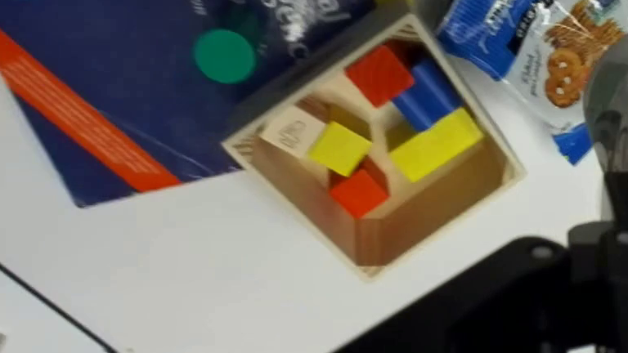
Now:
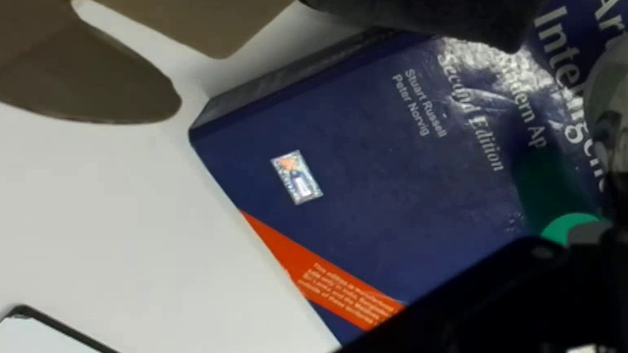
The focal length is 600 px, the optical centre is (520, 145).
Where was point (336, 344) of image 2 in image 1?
[47, 162]
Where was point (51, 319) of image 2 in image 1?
out of view
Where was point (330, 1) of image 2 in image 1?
out of view
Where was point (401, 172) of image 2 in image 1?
out of view
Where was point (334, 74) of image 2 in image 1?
out of view
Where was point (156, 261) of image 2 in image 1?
out of view
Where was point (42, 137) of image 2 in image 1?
out of view
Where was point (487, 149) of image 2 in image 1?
out of view
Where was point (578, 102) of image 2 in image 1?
out of view
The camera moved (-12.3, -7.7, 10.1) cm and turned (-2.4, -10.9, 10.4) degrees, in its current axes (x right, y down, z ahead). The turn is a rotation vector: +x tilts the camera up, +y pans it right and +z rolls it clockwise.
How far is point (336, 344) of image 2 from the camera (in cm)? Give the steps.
In image 1: (47, 162)
Lens distortion: small
Corrected for the turn = (47, 162) rotated by (2.4, 10.9, -10.4) degrees = (217, 202)
Parallax in y = 202 - 344 = -142 px
Pixels from centre = 202 - 145 = 57 px
Depth = (focal length × move down - pixels from centre × move ahead) / parallax = (600 × (-7.7) - 57 × 10.1) / (-142) = (-4620 - 575.7) / (-142) = -5195.7 / (-142) = 36.6 cm
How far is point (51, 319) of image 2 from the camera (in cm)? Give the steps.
In image 1: out of view, so can't triangulate
Depth ≈ 32.2 cm
